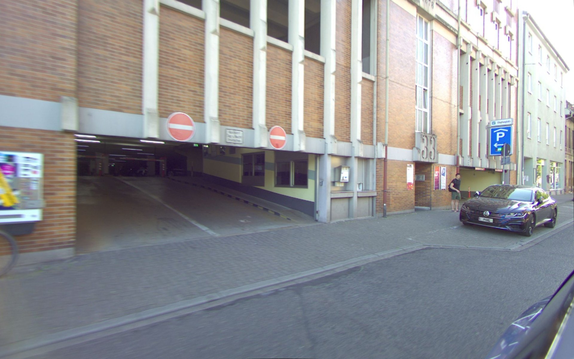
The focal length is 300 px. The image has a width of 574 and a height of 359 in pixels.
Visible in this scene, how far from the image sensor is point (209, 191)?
13219 mm

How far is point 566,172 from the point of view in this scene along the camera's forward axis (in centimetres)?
3199

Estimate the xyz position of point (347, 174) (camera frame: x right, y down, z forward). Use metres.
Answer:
(2.11, -0.04, 9.74)

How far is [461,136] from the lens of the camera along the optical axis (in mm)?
14642

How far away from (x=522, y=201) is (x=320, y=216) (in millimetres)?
6075

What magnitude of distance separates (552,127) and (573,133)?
12814 mm

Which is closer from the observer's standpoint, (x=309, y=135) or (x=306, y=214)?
(x=309, y=135)

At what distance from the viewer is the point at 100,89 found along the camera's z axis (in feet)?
18.2

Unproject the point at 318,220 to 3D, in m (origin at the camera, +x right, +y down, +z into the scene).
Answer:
(1.12, 1.34, 9.34)

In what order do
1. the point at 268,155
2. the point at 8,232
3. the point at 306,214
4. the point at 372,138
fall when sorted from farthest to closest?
the point at 268,155, the point at 372,138, the point at 306,214, the point at 8,232

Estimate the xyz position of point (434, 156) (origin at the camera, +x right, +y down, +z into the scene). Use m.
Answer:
(6.56, -0.82, 12.88)

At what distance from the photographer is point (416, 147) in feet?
40.2

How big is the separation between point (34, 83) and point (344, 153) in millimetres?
7810

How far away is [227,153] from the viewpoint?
14679 millimetres

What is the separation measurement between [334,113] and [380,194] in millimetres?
3681

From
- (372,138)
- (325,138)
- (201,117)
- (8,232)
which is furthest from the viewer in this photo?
(372,138)

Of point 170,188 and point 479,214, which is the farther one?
point 170,188

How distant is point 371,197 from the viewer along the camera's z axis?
10.8m

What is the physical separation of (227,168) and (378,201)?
7.42m

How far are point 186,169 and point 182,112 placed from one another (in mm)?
18541

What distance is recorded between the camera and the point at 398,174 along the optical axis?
11.6 metres

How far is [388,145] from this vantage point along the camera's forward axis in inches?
435
